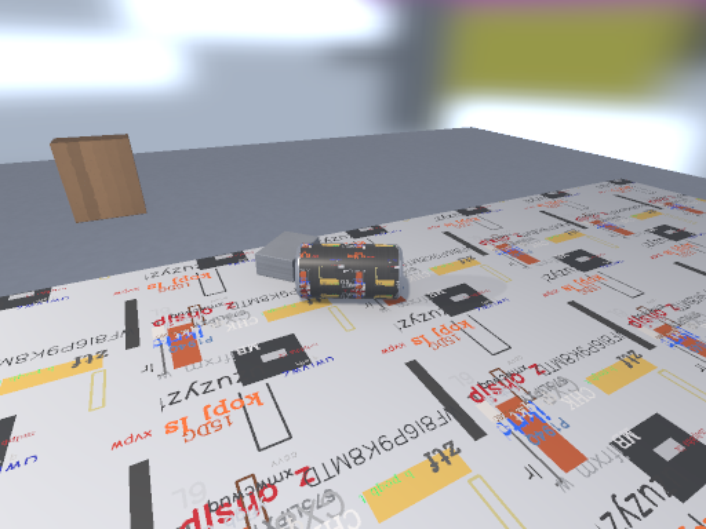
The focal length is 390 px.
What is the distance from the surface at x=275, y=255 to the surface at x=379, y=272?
about 5.8 inches
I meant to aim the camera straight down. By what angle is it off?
about 62 deg
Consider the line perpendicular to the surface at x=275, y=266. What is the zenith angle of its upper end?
about 90 deg
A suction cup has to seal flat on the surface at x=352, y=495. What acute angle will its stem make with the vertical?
about 0 deg
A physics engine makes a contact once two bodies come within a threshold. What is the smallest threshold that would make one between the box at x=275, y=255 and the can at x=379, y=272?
about 0.4 inches
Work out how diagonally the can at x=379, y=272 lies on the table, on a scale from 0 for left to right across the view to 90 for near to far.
about 0 deg
